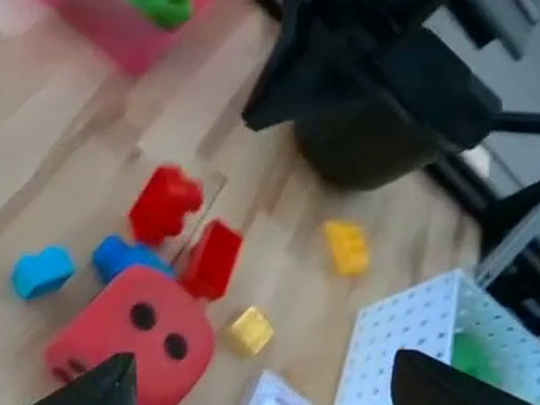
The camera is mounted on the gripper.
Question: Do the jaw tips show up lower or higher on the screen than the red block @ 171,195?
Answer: lower

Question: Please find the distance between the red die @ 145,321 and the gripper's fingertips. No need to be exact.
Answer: 22 centimeters

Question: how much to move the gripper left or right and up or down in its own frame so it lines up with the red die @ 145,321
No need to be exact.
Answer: 6 centimeters left; 8 centimeters down

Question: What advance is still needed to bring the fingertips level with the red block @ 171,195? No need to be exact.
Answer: 31 centimeters

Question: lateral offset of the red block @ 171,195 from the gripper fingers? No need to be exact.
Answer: 5 centimeters left

